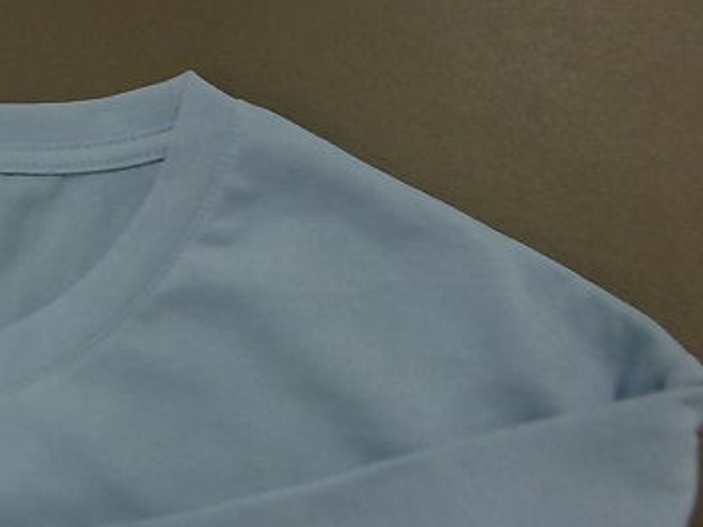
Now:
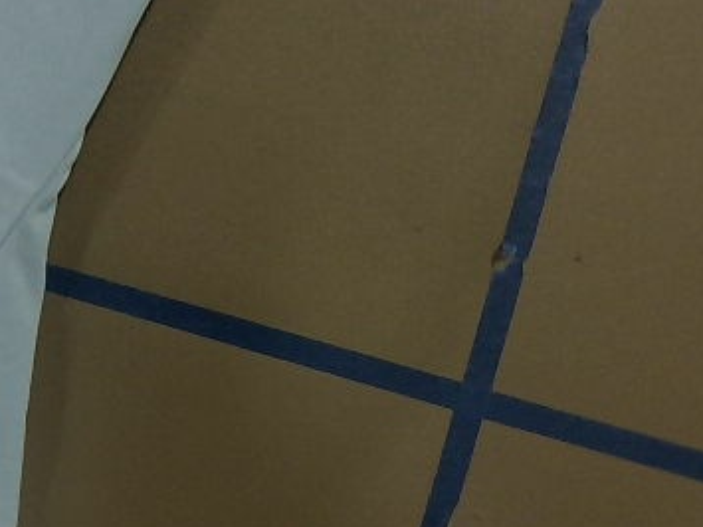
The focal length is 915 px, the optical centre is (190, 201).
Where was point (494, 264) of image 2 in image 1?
out of view
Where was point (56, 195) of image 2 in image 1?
out of view
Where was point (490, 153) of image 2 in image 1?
out of view
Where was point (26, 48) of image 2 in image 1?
out of view
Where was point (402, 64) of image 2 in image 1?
out of view
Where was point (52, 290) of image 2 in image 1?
out of view
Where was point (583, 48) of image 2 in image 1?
out of view
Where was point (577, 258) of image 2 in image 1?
out of view
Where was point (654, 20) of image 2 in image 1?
out of view
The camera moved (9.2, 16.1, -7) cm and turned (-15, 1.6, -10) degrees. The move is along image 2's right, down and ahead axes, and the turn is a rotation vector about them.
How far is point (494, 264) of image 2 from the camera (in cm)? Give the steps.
Same point in image 1: out of view, so can't triangulate
Depth ~ 31.5 cm
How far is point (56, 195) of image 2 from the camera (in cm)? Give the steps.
Same point in image 1: out of view, so can't triangulate
Depth ~ 32.6 cm
